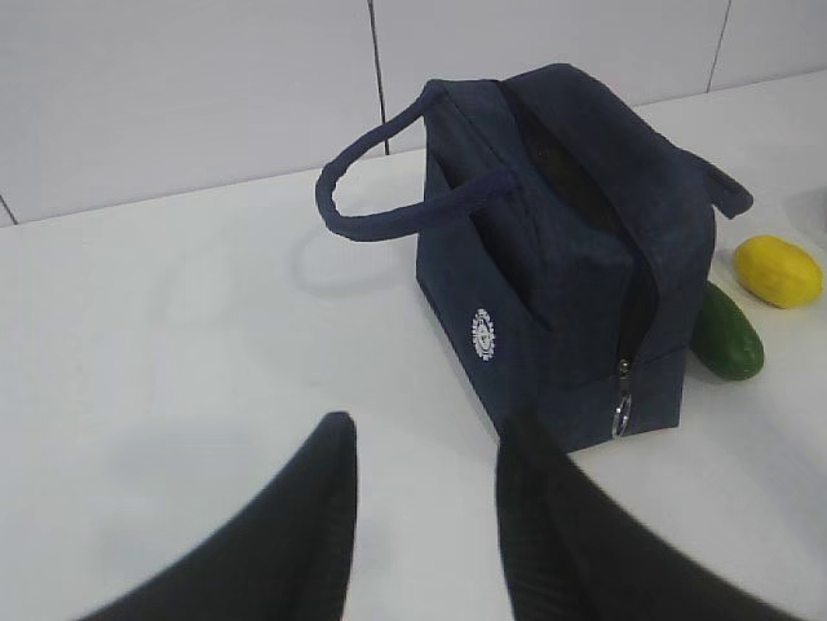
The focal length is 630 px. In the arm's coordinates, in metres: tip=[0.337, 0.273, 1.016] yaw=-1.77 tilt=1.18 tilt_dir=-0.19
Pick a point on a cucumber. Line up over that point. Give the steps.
Cucumber: at (728, 346)
Where the gripper would land: below the image
Gap right in the image ≈ 0.217 m
Gap up in the image ≈ 0.249 m
Image right, in the arm's axes = (cos(yaw), sin(yaw)) = (cos(-1.77), sin(-1.77)) = (-0.198, -0.980)
Image up, in the arm's axes = (-sin(yaw), cos(yaw)) = (0.980, -0.198)
Move = gap right × image right + gap up × image up = 0.217 × (-0.198, -0.980) + 0.249 × (0.980, -0.198) = (0.201, -0.262) m
Target = tip + move = (0.337, 0.273) + (0.201, -0.262) = (0.538, 0.011) m
Distance to move = √(0.201² + (-0.262)²) = 0.330 m
Lined up already (within 0.02 m)? 0.330 ≥ 0.02, so no
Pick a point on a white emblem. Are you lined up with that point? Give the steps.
White emblem: at (483, 337)
Where the gripper would land: below the image
Gap right in the image ≈ 0.037 m
Gap up in the image ≈ 0.227 m
Image right, in the arm's axes = (cos(yaw), sin(yaw)) = (cos(-1.77), sin(-1.77)) = (-0.198, -0.980)
Image up, in the arm's axes = (-sin(yaw), cos(yaw)) = (0.980, -0.198)
Move = gap right × image right + gap up × image up = 0.037 × (-0.198, -0.980) + 0.227 × (0.980, -0.198) = (0.215, -0.081) m
Target = tip + move = (0.337, 0.273) + (0.215, -0.081) = (0.552, 0.192) m
Distance to move = √(0.215² + (-0.081)²) = 0.230 m
Lined up (within 0.02 m)? 0.230 ≥ 0.02, so no
